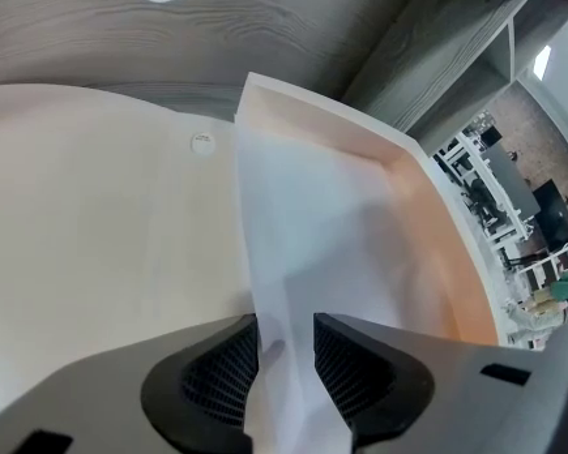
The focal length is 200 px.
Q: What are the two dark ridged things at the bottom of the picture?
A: They are the fingertips of your gripper.
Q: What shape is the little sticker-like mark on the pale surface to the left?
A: The little mark is round.
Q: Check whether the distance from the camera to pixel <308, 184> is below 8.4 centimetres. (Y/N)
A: N
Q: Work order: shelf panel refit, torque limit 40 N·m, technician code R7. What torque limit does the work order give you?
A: 40 N·m
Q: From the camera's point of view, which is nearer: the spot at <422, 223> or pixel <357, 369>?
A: pixel <357, 369>
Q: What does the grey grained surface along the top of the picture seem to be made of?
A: It seems to be made of wood or a wood-look laminate.
